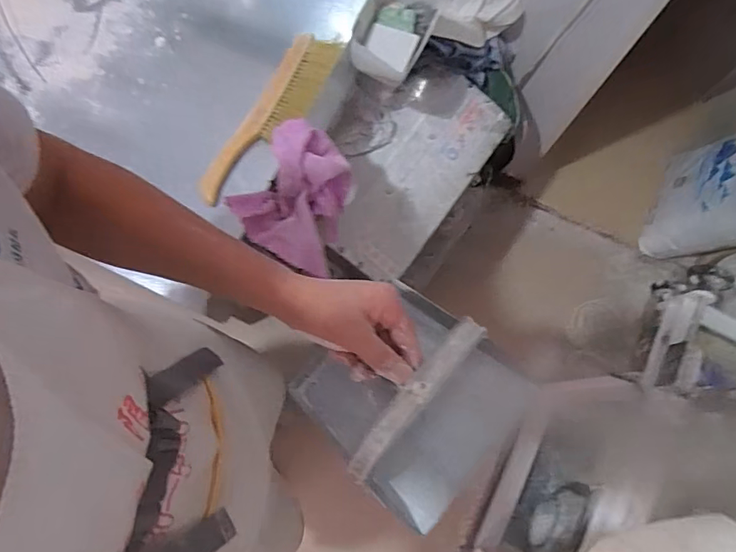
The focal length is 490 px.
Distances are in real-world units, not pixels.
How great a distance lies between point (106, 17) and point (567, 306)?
1.484 metres

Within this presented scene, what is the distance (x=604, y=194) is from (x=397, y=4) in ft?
5.496

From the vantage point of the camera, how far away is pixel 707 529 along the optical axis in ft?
1.340

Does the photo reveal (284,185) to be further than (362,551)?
No

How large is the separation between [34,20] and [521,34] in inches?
37.33

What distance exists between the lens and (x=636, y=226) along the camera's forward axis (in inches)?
86.01

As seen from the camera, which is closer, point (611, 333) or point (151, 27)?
point (151, 27)

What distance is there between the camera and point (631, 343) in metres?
1.502

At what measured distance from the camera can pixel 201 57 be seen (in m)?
0.859

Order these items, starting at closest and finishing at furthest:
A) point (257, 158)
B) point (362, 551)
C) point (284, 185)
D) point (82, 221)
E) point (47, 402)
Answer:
1. point (47, 402)
2. point (82, 221)
3. point (284, 185)
4. point (257, 158)
5. point (362, 551)

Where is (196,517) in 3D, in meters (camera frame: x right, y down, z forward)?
(-0.168, 0.237, 0.483)

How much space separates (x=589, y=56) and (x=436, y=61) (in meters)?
0.367

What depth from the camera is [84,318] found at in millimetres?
346

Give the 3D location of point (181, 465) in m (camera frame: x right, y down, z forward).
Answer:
(-0.171, 0.173, 0.451)

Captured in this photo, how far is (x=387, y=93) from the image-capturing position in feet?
3.120

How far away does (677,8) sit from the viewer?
85.81 inches

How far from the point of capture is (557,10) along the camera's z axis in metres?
1.009

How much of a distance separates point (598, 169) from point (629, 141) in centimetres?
15.6

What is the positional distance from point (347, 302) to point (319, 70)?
53.9cm

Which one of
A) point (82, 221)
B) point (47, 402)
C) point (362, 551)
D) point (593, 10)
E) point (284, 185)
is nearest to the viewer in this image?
point (47, 402)

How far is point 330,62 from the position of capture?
820 millimetres

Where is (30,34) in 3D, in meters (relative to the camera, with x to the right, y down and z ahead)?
(-0.580, -0.416, 0.847)
